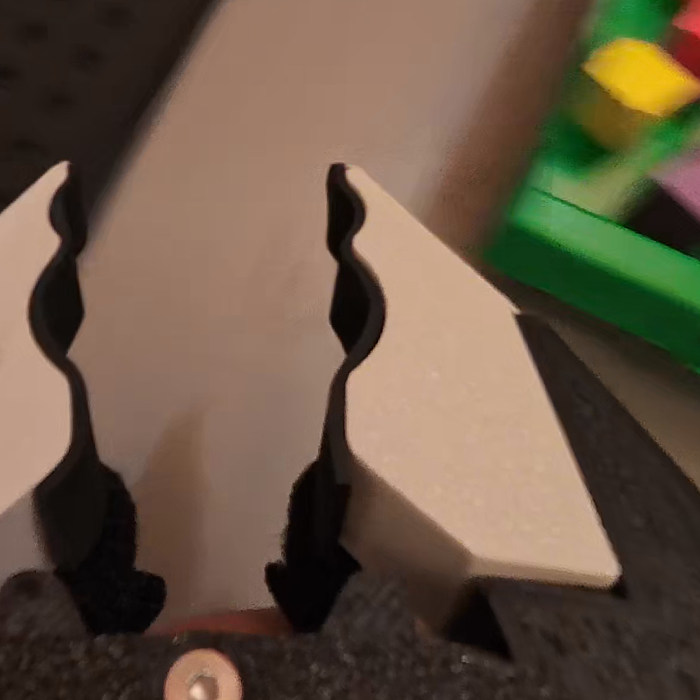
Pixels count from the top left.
Query: the spot at pixel (203,441) or the spot at pixel (365,196) nearer to camera
Result: spot at pixel (365,196)
Query: What's the straight distance from the spot at pixel (365,196) over to the spot at pixel (526,79)? Report lengths in m. Number only.
Result: 0.183
Query: Give me the direct distance from the spot at pixel (298,63) to the spot at pixel (309,264). Report lengths in m. Number only.
Result: 0.089
